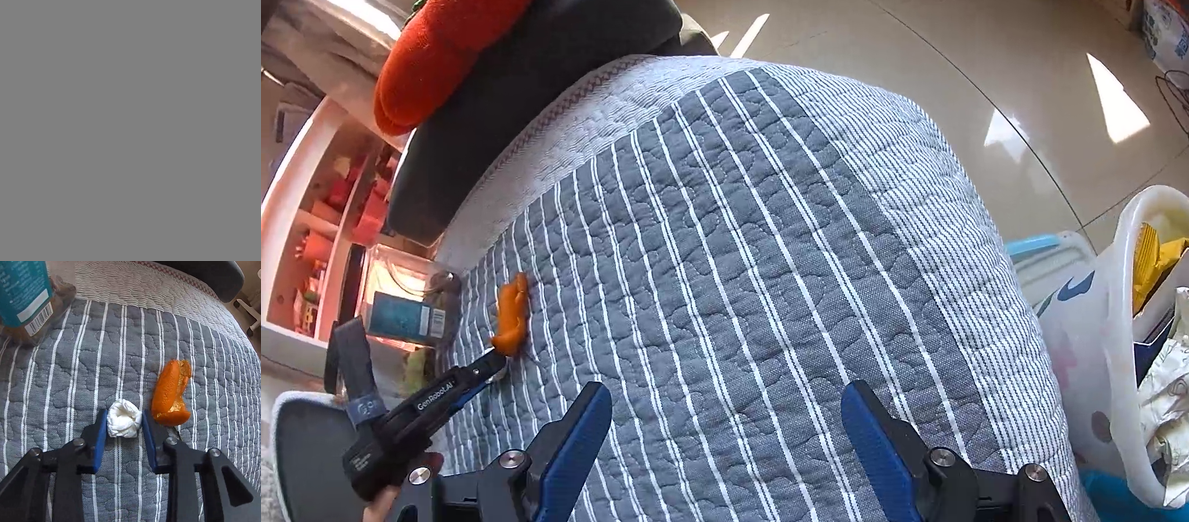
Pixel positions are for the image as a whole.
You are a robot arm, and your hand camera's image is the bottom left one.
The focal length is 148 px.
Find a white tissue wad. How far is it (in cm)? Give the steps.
Position in the image: (124, 422)
Edges: (123, 437), (125, 399)
Size in pixels = sqrt((125 - 123)**2 + (437 - 399)**2) = 38 px
Physical size ~ 3.2 cm
Distance from the camera = focal length * physical size / size in pixels = 148 * 3.2 / 38 = 12.5 cm
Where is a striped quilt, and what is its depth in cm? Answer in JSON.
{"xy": [88, 375], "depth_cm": 12.9}
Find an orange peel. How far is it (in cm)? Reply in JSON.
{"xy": [169, 394], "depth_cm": 12.6}
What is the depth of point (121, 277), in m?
0.181
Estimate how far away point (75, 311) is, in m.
0.148
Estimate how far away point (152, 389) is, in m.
0.142
